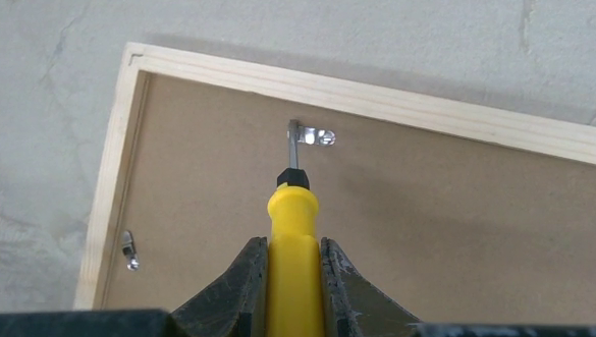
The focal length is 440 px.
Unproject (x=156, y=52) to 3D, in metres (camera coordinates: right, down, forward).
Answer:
(-0.078, -0.064, 0.245)

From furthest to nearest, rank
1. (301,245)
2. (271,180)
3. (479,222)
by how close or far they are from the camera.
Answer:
(271,180)
(479,222)
(301,245)

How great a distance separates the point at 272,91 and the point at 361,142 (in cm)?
5.1

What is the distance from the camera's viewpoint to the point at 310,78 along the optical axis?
8.46 inches

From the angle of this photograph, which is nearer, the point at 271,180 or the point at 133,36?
the point at 271,180

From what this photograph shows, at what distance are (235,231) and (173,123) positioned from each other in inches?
2.82

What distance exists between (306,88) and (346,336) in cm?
16.1

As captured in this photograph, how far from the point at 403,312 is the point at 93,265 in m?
0.232

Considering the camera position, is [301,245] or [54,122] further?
[54,122]

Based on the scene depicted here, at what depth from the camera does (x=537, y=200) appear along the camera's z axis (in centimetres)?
18.8

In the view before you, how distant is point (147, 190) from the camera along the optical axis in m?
0.258

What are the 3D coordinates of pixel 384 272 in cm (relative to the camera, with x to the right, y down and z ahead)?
(4.1, 5.0, 21.0)

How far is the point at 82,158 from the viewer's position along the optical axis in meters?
0.287

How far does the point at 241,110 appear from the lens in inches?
9.33

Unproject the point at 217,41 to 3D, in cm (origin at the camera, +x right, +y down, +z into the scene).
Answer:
(-4.6, -7.3, 25.3)

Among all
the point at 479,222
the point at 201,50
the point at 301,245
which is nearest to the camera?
the point at 301,245

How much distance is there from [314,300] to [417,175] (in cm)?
11.2

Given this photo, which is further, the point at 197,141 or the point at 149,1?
the point at 149,1

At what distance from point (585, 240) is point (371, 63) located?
12.4cm

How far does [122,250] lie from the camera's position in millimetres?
261

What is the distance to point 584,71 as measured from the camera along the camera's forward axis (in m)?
0.189

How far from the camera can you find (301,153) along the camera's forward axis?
22.5cm

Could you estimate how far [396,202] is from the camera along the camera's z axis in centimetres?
20.8
